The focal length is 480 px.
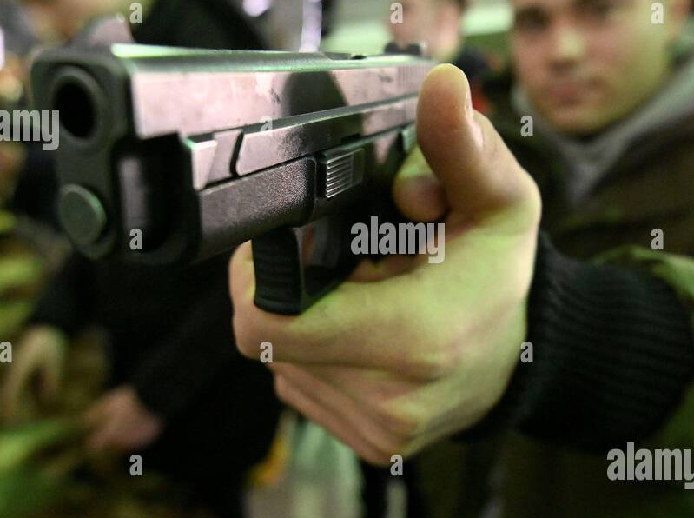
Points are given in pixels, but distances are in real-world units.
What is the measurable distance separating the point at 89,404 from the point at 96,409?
0.14 meters

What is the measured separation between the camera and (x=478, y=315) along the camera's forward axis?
0.31 metres

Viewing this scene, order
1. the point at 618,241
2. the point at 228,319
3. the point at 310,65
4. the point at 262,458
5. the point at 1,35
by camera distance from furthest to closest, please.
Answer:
the point at 1,35 > the point at 262,458 > the point at 228,319 > the point at 618,241 > the point at 310,65

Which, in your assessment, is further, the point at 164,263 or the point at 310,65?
the point at 310,65

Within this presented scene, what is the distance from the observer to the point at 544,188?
0.47 meters

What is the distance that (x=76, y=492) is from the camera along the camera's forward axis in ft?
2.37

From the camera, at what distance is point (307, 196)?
286 mm

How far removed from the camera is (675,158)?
48 cm

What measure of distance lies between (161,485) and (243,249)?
53 centimetres

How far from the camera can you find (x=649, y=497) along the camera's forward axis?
20.4 inches

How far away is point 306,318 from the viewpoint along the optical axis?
12.1 inches

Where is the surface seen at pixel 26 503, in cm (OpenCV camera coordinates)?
(-45, 35, 71)

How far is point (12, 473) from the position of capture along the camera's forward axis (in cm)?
80

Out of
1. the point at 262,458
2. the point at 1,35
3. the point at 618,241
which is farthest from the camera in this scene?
the point at 1,35

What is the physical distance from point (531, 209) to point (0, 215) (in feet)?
7.76

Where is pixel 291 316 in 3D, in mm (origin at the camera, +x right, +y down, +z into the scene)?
(-34, 37, 308)

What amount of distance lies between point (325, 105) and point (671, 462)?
19.1 inches

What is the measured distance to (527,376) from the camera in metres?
0.35

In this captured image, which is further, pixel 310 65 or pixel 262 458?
pixel 262 458

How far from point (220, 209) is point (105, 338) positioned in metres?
0.81

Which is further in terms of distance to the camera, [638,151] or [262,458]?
[262,458]

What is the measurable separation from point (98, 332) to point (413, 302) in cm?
83

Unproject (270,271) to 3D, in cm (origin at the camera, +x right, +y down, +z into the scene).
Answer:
(-5, 1, 30)
